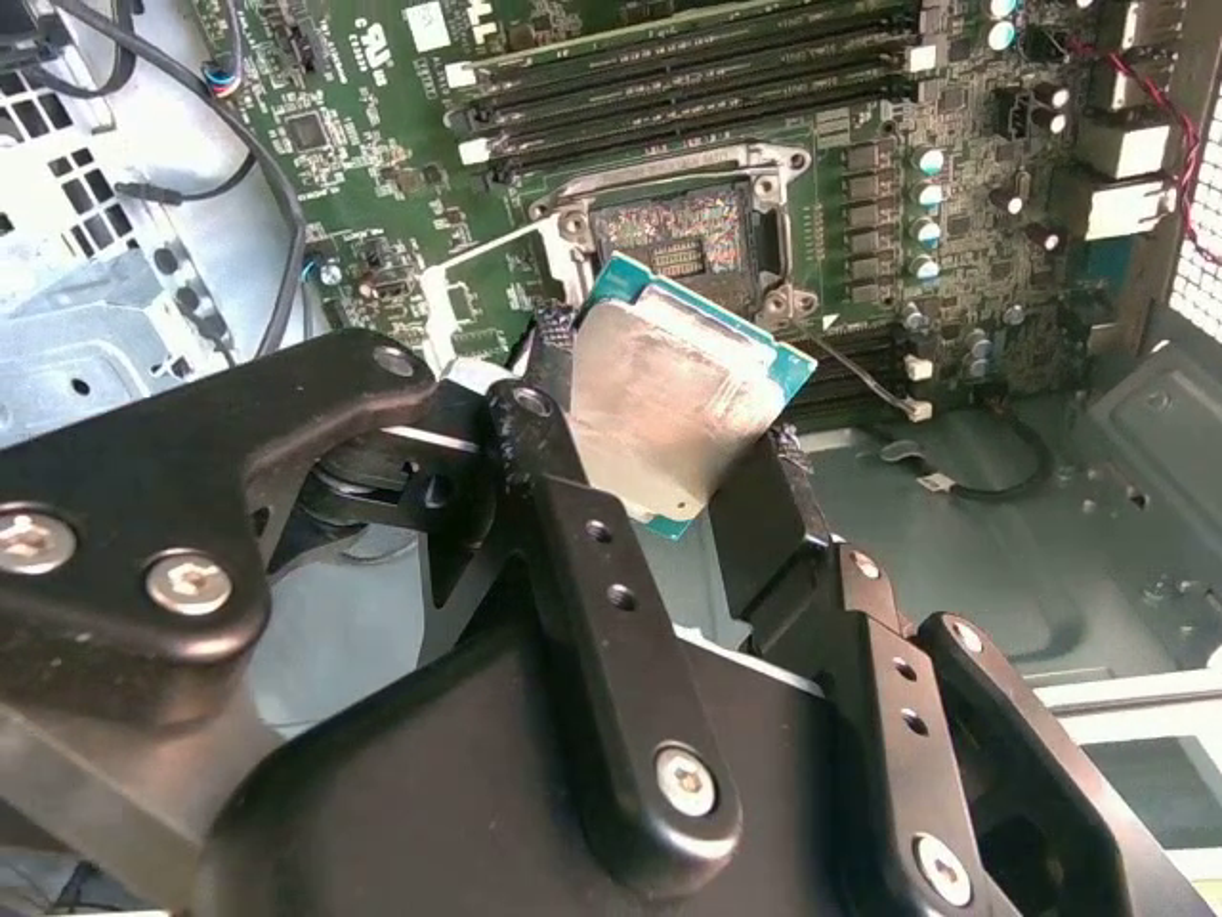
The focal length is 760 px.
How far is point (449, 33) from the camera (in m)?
0.248
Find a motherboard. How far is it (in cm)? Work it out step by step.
Pixel: (913, 186)
Edges: (306, 213), (1167, 213)
Span in pixels = 1167 - 306 = 861 px
Actual span ≈ 30.1 cm
Depth = focal length × actual span / span in pixels = 760 × 30.1 / 861 = 26.6 cm
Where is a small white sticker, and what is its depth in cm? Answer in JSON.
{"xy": [426, 27], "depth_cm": 24.7}
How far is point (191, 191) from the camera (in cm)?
29.0
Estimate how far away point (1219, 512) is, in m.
0.216
